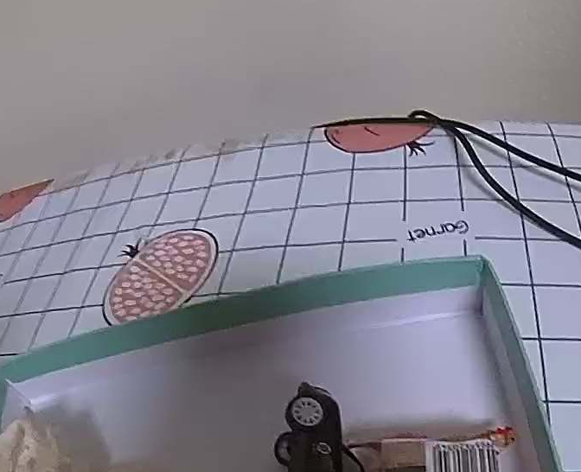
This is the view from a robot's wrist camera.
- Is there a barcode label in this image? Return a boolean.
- true
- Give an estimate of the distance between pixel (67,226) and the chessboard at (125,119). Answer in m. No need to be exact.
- no chessboard visible
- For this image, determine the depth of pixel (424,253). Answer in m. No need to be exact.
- approximately 0.22 meters
